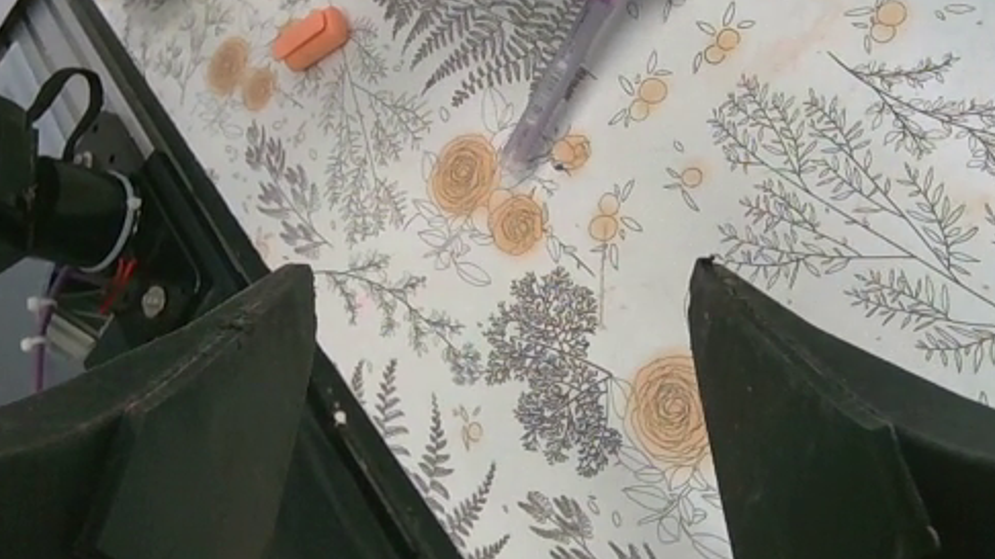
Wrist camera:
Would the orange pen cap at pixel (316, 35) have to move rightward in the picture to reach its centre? yes
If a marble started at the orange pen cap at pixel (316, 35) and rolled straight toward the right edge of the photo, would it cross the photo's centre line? yes
